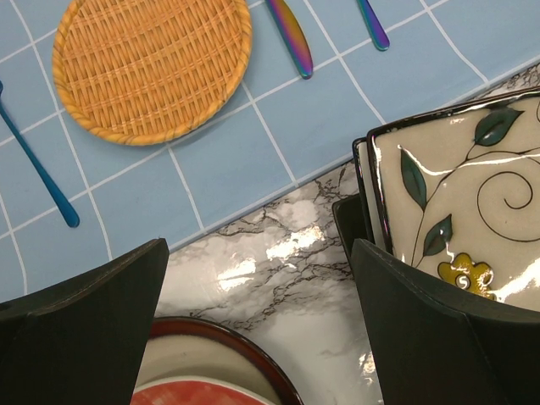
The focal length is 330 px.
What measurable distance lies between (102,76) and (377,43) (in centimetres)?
24.0

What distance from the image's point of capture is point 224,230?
272 millimetres

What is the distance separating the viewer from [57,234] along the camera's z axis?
290 millimetres

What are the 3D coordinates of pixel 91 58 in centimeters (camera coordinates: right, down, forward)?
(-16.0, -12.9, 29.7)

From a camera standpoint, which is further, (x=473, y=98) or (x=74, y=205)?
(x=74, y=205)

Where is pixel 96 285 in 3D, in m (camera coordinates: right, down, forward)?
(-0.049, 0.023, 0.093)

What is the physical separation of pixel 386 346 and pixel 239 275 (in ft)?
0.560

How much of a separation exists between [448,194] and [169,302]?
8.68 inches

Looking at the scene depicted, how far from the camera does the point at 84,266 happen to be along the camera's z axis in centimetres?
28.1

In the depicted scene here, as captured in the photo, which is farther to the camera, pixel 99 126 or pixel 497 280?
pixel 99 126

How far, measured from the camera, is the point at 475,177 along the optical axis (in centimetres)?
19.7

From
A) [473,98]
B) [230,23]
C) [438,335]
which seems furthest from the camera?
[230,23]

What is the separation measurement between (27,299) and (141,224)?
0.202 meters

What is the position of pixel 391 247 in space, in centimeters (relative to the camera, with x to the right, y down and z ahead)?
(7.1, 2.6, 19.2)

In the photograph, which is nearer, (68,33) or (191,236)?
(191,236)

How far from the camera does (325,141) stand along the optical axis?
267 millimetres

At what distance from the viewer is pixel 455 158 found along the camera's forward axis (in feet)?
0.650

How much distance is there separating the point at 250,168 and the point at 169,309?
133 mm

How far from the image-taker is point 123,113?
283 mm

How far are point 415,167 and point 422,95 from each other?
0.094m

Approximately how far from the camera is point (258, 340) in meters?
0.255

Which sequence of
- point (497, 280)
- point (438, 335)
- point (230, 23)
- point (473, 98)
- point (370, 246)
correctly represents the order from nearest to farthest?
point (438, 335)
point (370, 246)
point (497, 280)
point (473, 98)
point (230, 23)

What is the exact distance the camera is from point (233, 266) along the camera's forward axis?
266mm
